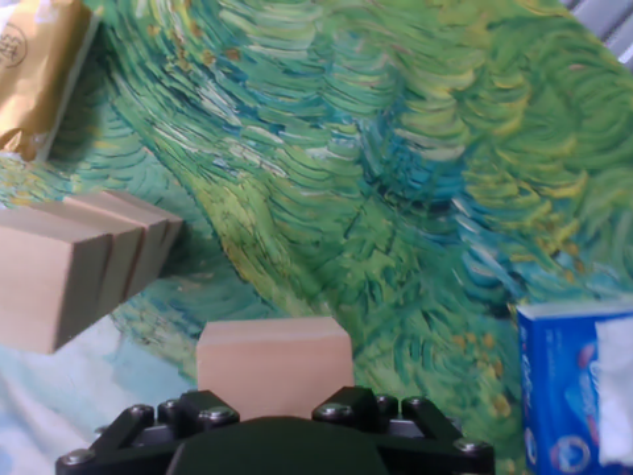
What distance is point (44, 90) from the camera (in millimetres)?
454

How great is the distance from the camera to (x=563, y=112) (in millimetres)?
520

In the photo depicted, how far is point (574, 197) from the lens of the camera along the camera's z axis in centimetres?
52.6

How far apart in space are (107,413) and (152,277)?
0.474 ft

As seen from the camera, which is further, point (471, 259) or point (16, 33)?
point (471, 259)

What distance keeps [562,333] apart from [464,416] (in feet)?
0.38

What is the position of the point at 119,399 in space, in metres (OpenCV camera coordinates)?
(-0.177, 0.145, 0.529)

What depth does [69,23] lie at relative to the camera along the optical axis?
1.481ft

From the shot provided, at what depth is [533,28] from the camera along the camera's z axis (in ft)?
1.68

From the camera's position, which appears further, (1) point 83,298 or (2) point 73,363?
(2) point 73,363

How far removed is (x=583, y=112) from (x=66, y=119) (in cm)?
44.3

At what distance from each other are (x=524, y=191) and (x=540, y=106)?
7.4 cm

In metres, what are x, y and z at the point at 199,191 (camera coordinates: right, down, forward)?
(-0.102, -0.040, 0.515)

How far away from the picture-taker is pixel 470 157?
0.52 metres

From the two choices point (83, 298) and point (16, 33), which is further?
point (16, 33)

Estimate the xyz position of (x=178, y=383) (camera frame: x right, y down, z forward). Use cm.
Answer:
(-12.3, 13.0, 52.9)

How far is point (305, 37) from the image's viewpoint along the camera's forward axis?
50.7 cm

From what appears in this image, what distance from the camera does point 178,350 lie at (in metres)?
0.53

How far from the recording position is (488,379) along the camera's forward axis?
0.54m

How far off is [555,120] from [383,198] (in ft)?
0.52

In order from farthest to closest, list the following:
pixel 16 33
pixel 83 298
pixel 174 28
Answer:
pixel 174 28
pixel 16 33
pixel 83 298

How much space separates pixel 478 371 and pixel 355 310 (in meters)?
0.12

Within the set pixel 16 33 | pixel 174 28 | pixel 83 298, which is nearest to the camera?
pixel 83 298
